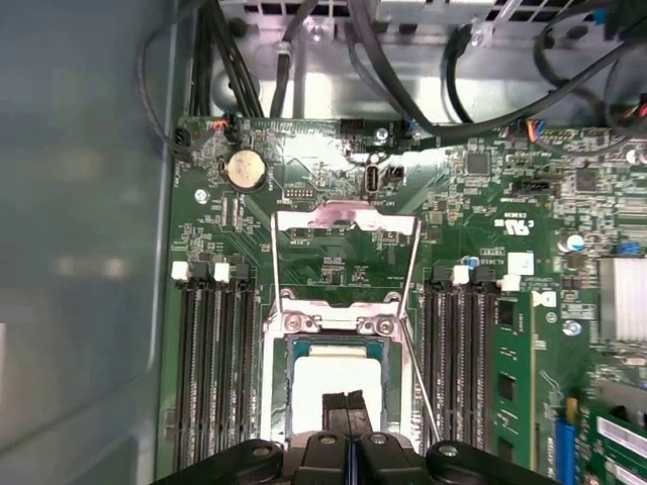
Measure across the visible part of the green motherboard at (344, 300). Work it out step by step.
Actual size ≈ 22.9 cm
Endpoints: (167, 297), (620, 305)
Size in the image = √((620 - 167)² + (305 - 297)²) = 453 px
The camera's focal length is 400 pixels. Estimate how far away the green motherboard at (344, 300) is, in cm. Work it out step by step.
Distance from the camera = focal length × actual size / size in the image = 400 × 22.9 / 453 = 20.2 cm
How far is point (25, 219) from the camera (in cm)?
11.4
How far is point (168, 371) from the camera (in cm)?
20.4
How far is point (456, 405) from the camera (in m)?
0.20
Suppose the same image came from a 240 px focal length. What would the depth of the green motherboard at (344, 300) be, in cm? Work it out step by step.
Distance from the camera = focal length × actual size / size in the image = 240 × 22.9 / 453 = 12.1 cm
